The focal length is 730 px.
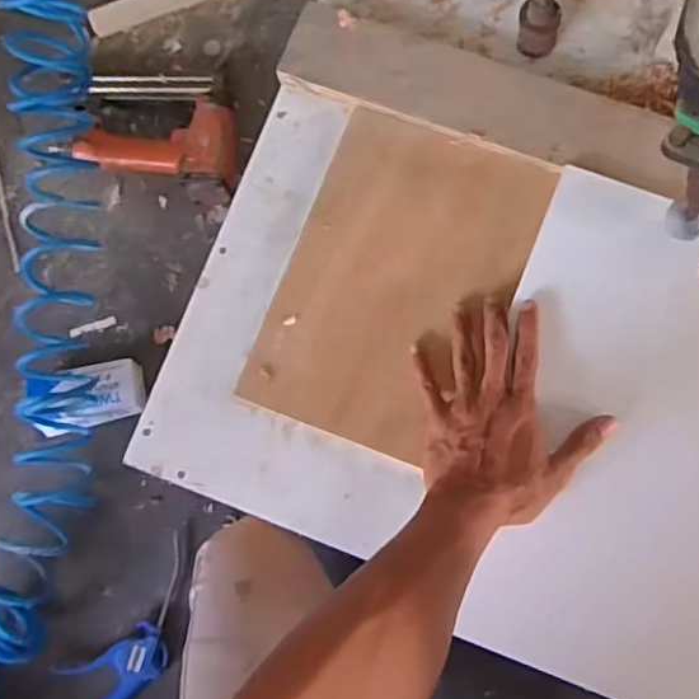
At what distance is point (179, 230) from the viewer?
3.018 feet

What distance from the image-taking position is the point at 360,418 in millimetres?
603

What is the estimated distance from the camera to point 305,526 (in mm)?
606

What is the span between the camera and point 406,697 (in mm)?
352

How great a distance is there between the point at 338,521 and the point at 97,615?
0.391 m

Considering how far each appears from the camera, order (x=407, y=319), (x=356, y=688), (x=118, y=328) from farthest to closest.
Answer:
1. (x=118, y=328)
2. (x=407, y=319)
3. (x=356, y=688)

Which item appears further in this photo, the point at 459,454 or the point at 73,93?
the point at 73,93

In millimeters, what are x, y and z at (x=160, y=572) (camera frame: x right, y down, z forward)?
(-212, 253, 826)

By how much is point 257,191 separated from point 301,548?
1.035 feet

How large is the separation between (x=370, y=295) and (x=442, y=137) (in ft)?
0.503

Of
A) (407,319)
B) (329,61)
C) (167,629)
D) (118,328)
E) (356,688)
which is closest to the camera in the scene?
(356,688)

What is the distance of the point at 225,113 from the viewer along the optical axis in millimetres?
901

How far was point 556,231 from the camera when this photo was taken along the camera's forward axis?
586 mm

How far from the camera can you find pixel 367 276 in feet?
2.064

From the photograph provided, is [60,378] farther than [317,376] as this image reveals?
Yes

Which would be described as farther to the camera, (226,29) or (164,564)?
(226,29)

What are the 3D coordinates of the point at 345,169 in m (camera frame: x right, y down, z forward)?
(-0.002, -0.156, 0.659)

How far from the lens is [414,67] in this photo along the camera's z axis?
65.8cm

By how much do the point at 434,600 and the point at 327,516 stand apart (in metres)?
0.202

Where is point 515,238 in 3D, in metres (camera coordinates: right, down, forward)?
(0.139, -0.092, 0.607)

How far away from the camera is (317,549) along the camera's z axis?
2.024 ft

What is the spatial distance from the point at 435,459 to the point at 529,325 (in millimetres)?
129

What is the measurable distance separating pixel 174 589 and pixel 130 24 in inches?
27.70
